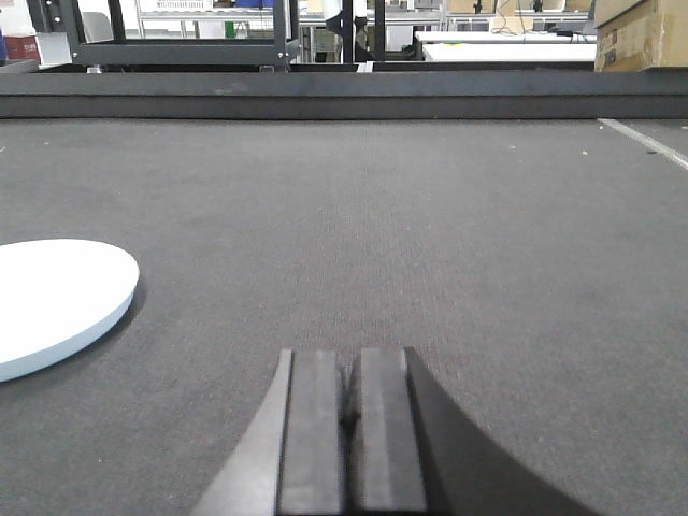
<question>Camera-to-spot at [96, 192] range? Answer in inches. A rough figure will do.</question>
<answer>Depth: 26 inches.</answer>
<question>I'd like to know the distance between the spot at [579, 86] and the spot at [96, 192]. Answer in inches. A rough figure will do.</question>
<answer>Approximately 34 inches.</answer>
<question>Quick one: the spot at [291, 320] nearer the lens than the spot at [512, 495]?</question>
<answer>no</answer>
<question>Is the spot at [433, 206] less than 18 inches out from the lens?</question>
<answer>no</answer>
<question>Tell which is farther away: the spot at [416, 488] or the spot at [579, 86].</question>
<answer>I think the spot at [579, 86].</answer>
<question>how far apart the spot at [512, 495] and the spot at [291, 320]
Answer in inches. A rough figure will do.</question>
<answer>Roughly 13 inches in a straight line.</answer>
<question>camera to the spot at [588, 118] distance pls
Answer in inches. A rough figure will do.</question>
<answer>41 inches or so.</answer>
